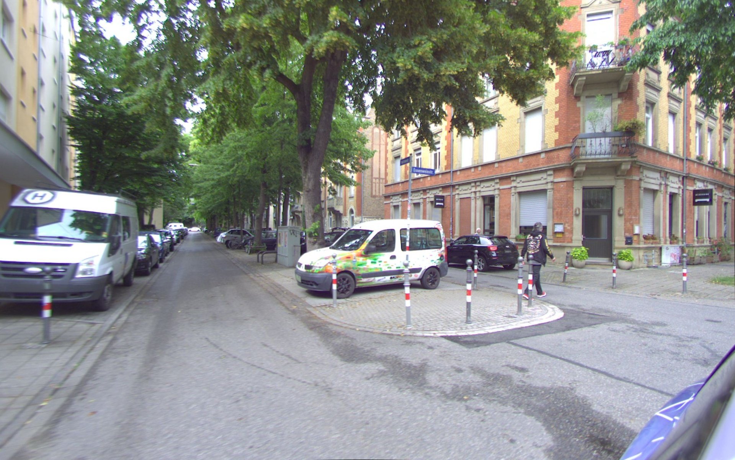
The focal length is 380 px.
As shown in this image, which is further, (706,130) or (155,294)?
(706,130)

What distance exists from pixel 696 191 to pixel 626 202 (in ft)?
21.6

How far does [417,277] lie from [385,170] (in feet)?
76.5

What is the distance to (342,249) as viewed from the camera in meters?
9.15

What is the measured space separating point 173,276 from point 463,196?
53.6 feet

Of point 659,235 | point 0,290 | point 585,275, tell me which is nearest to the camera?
point 0,290

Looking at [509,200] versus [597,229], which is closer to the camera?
[597,229]

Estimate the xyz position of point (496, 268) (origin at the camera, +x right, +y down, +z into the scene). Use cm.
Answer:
(581, 181, 1650)

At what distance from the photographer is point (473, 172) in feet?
72.3

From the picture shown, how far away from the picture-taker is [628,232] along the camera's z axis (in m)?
15.7

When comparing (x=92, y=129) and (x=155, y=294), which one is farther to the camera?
(x=92, y=129)

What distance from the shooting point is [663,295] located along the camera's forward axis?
9.56 m

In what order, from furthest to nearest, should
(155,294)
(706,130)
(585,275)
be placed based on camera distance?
(706,130) > (585,275) > (155,294)

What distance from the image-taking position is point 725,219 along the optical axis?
21.8m

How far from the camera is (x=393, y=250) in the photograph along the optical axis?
362 inches

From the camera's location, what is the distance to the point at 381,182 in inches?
1522

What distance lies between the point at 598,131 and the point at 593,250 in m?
4.88

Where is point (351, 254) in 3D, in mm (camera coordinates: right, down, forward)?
(-245, 630, 8597)

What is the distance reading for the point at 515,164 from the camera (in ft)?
63.0

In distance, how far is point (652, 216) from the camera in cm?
1716

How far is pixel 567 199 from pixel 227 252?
65.2 ft

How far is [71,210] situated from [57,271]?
165 cm

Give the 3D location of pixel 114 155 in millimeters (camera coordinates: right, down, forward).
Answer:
(-18698, -5060, 28617)
